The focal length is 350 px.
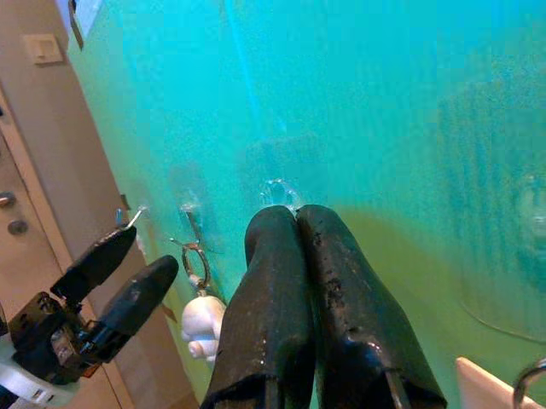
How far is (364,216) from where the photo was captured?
0.334 feet

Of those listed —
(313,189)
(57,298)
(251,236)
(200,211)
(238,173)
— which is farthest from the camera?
(57,298)

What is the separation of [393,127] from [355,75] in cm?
1.7

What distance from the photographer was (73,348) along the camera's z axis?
0.200 meters

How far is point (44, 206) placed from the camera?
2.963ft

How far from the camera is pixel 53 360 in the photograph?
0.209 m

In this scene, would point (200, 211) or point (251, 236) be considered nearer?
point (251, 236)

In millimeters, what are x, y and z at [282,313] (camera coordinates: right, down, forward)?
(2, 19, 58)

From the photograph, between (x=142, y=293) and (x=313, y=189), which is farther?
(x=142, y=293)

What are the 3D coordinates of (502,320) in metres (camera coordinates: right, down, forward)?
(0.054, 0.028, 0.081)

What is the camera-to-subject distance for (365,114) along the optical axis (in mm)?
91

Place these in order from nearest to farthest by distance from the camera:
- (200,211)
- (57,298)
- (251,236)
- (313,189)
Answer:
(251,236) → (313,189) → (200,211) → (57,298)

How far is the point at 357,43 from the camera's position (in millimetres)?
87

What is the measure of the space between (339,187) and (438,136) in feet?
0.111

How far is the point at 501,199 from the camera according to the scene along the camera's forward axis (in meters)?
0.074

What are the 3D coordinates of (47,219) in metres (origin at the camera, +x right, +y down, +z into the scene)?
(-0.597, 0.049, 0.909)

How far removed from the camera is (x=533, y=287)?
7.4 centimetres

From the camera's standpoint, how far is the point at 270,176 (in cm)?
13.0

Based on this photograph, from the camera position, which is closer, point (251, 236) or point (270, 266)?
point (270, 266)

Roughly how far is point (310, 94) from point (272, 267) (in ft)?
0.188

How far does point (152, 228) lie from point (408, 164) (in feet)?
0.856

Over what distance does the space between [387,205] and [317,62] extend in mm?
45

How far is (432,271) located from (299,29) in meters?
0.076
